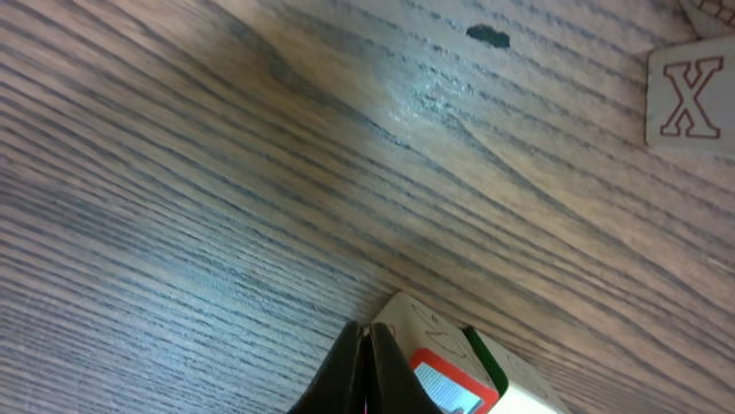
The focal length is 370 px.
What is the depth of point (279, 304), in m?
0.121
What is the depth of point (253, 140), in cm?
10.8
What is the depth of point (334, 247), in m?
0.118
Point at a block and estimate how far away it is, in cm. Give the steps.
Location: (690, 120)
Endpoints: (690, 44), (690, 150)
Size in the image = 150 − 44 = 106 px
Actual size ≈ 2.8 cm
Depth = focal length × actual size ÷ size in the image = 370 × 2.8 ÷ 106 = 9.8 cm
